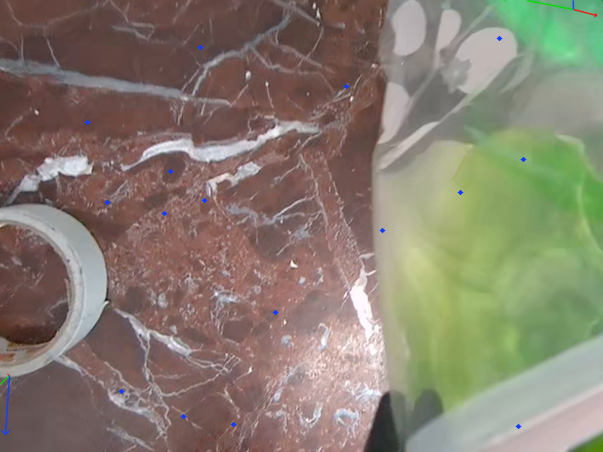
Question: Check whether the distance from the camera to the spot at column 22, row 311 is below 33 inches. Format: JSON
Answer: {"estimate": true}

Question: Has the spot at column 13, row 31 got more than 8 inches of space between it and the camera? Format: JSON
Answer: {"estimate": true}

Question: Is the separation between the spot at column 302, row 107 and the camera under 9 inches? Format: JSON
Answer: {"estimate": false}

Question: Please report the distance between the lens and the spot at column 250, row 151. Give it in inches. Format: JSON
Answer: {"estimate_in": 12.8}

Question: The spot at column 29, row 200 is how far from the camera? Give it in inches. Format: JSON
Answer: {"estimate_in": 13.8}

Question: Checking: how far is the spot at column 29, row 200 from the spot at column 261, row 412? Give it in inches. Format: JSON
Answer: {"estimate_in": 7.7}

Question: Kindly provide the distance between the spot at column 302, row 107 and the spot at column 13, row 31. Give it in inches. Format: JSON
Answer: {"estimate_in": 7.2}

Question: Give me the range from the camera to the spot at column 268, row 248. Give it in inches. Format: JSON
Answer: {"estimate_in": 13.1}

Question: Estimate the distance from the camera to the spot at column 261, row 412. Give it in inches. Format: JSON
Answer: {"estimate_in": 13.8}

